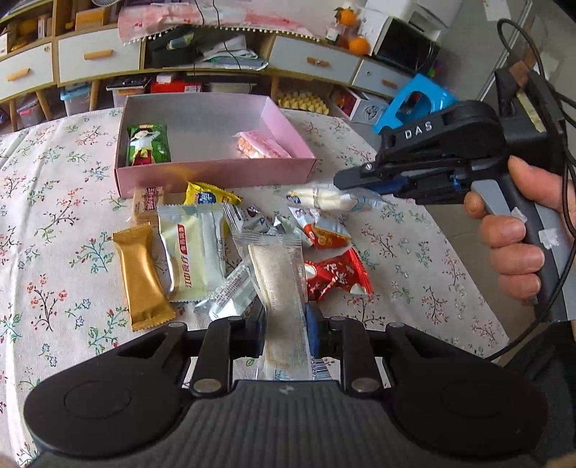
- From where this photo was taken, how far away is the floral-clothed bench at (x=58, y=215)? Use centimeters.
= 21.8
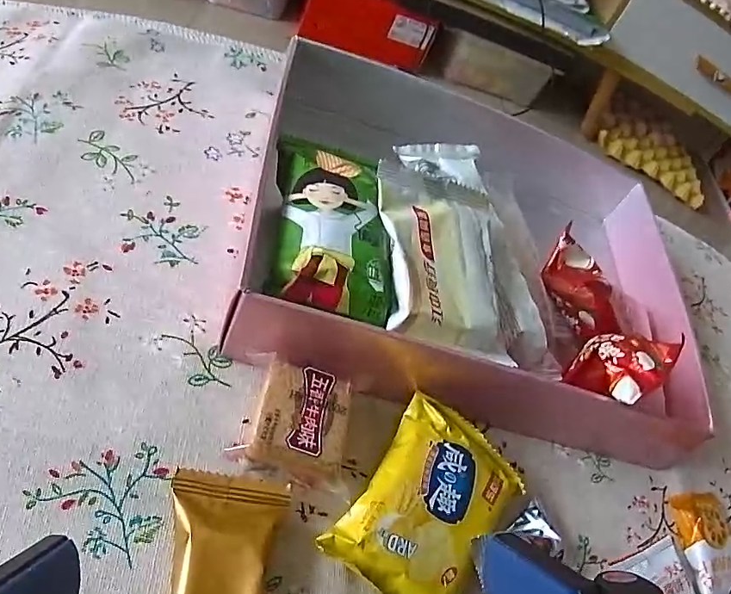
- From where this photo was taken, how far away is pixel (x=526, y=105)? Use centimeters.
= 116.3
